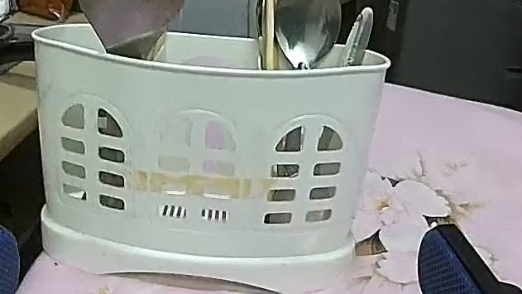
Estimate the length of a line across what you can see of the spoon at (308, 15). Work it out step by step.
Actual size ≈ 3.7 cm
Edges: (275, 15), (340, 15)
Size in pixels = 340 - 275 = 65 px
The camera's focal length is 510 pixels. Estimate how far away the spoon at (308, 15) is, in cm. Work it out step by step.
Depth = focal length * actual size / size in pixels = 510 * 3.7 / 65 = 29.0 cm
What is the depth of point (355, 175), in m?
0.261
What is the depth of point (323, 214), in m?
0.261
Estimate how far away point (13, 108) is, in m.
0.475
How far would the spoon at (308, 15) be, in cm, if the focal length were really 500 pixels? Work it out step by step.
Depth = focal length * actual size / size in pixels = 500 * 3.7 / 65 = 28.5 cm
